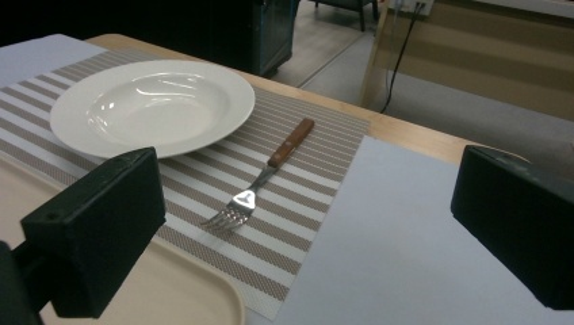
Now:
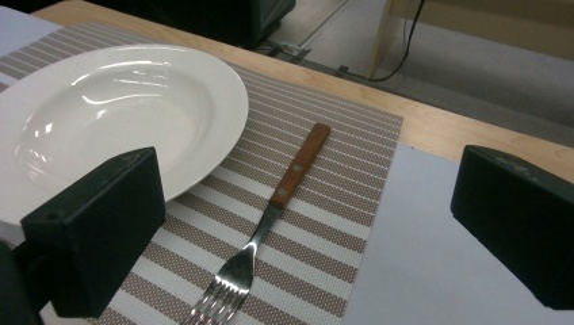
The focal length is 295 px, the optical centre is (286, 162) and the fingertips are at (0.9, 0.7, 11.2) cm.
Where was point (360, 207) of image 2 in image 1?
[334, 171]
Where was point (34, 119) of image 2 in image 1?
[102, 98]
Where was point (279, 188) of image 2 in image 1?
[275, 154]
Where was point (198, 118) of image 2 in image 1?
[216, 110]
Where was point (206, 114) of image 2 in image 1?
[222, 108]
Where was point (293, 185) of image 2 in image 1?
[285, 153]
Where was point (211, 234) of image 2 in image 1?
[224, 181]
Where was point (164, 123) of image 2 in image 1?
[191, 113]
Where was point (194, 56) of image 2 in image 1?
[217, 70]
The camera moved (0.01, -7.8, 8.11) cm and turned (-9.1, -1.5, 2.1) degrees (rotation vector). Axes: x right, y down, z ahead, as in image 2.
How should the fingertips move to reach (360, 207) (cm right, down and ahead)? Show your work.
In image 1: (334, 171)
Lens distortion: small
With the camera's turn undone = (334, 171) rotated by (9.1, 1.5, -2.1) degrees = (342, 122)
Shift in y = 122 − 207 = -85 px
Pixels from centre = 122 − 162 = -40 px
Depth = (focal length × move down − pixels from centre × move ahead) / shift = (295 × (-7.8) − (-40) × 8.11) / (-85) = (-2301 − (-324.4)) / (-85) = -1976.6 / (-85) = 23.3 cm
Right of the camera = (x − centre x) × depth / focal length = (360 − 286) × 23.3 / 295 = 5.8 cm
Down from the camera = (y − centre y) × depth / focal length = (207 − 162) × 23.3 / 295 = 3.6 cm
From the fingertips = (right, down, depth) − fingertips = (5.8, 3.6, 23.3) − (0.9, 0.7, 11.2) = (4.9, 2.9, 12.1) cm
Between the fingers? no
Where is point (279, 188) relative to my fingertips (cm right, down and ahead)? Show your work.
In image 1: (275, 154)
Lens distortion: small
With the camera's turn undone = (275, 154) rotated by (9.1, 1.5, -2.1) degrees = (281, 107)
Shift in y = 107 − 188 = -81 px
Pixels from centre = 107 − 162 = -55 px
Depth = (focal length × move down − pixels from centre × move ahead) / shift = (295 × (-7.8) − (-55) × 8.11) / (-81) = (-2301 − (-446.05)) / (-81) = -1854.95 / (-81) = 22.9 cm
Right of the camera = (x − centre x) × depth / focal length = (279 − 286) × 22.9 / 295 = -0.5 cm
Down from the camera = (y − centre y) × depth / focal length = (188 − 162) × 22.9 / 295 = 2.0 cm
From the fingertips = (right, down, depth) − fingertips = (-0.5, 2.0, 22.9) − (0.9, 0.7, 11.2) = (-1.4, 1.3, 11.7) cm
Between the fingers? no
